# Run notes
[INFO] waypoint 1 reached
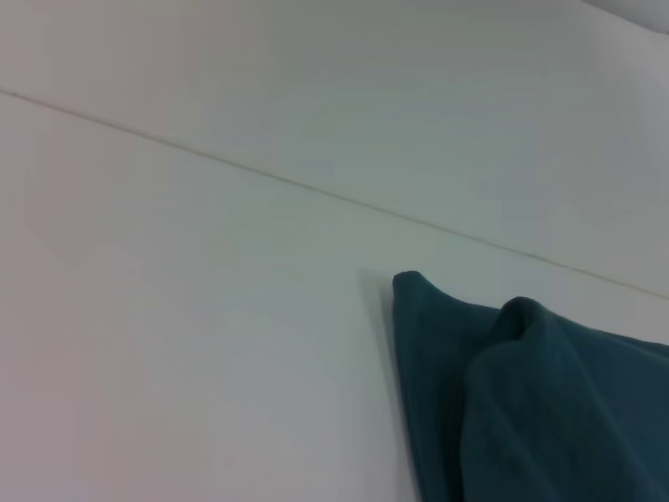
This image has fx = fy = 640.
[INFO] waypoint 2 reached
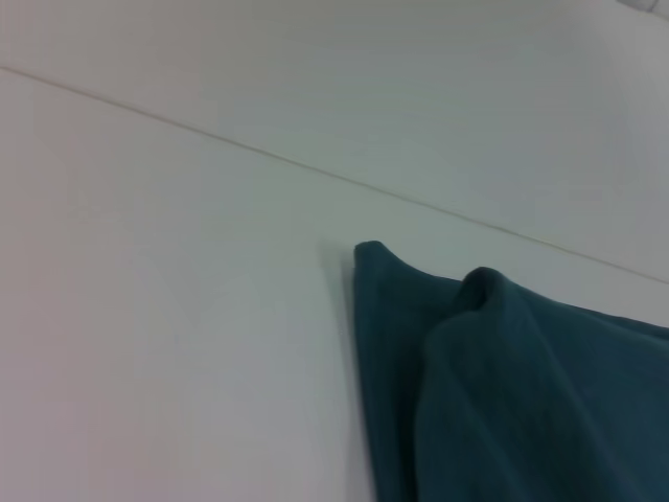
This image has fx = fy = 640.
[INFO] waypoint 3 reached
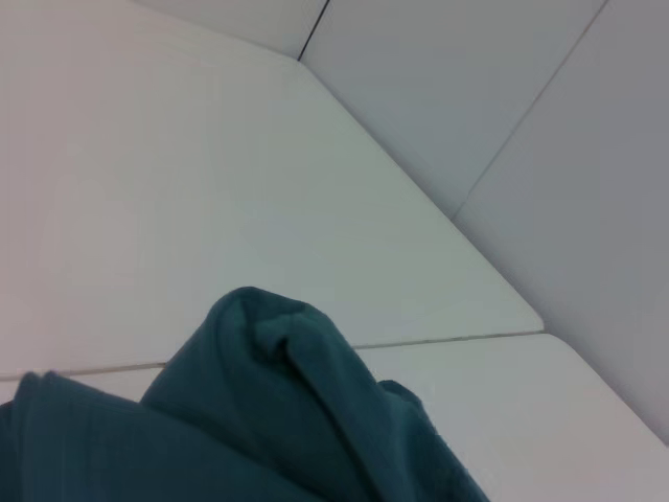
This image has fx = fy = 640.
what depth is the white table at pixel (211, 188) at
56.5 centimeters
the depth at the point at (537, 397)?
57.0 centimeters
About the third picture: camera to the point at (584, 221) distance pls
70.5 centimeters
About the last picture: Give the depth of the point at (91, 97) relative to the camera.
58.4 centimeters
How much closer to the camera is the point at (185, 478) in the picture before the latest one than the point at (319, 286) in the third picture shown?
33.6 centimeters
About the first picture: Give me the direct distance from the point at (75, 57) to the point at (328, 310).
19.5 centimeters
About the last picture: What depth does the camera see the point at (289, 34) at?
99.5 centimeters
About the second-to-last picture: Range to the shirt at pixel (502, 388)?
24.7 centimeters
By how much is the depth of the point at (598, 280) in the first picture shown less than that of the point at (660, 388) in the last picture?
26.9 centimeters
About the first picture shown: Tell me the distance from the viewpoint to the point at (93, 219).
26.3 centimeters
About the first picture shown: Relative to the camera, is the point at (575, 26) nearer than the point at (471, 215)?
no
